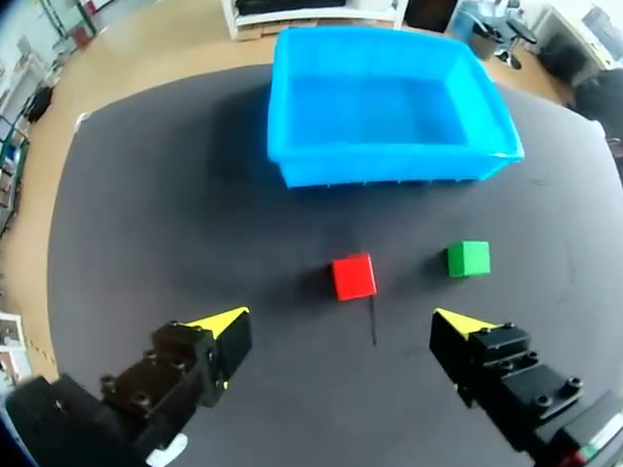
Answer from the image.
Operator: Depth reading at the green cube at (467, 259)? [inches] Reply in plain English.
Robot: Looks like 7.8 inches.
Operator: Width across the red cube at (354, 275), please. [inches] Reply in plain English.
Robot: The red cube at (354, 275): about 1.2 inches.
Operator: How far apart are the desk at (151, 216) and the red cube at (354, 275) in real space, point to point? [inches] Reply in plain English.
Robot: roughly 8.5 inches
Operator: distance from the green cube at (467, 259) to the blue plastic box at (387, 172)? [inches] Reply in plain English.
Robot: Estimated: 4.1 inches.
